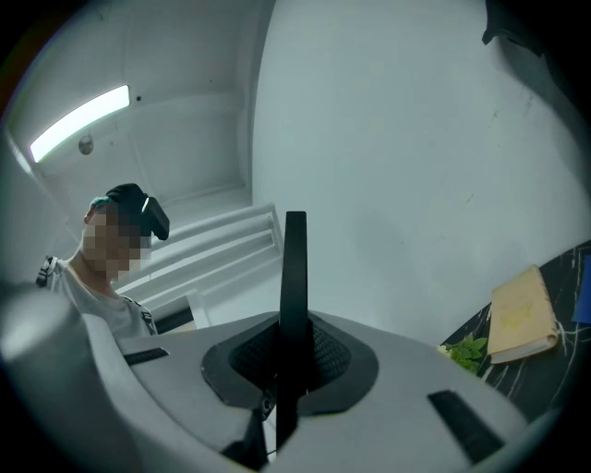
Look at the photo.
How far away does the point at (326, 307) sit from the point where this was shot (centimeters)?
111.5 cm
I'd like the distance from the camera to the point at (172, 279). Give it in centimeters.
106.0 cm
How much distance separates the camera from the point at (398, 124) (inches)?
12.9 in
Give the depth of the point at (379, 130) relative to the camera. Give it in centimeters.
38.7 cm
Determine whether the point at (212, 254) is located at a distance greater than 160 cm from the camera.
No
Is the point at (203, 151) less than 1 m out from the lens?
No
